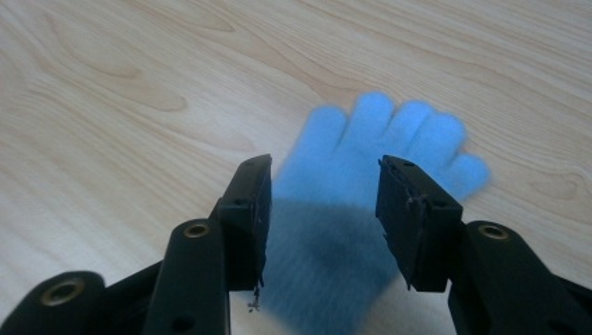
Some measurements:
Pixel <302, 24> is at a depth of 20.3 centimetres.
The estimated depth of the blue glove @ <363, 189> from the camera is 13.5 centimetres.
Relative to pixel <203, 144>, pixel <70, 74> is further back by 2.5 centimetres.
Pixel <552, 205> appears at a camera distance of 14.4 centimetres.
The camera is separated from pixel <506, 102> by 17.1 centimetres.
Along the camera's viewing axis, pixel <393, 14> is 20.5 centimetres out.
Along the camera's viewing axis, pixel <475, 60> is 18.5 centimetres out.
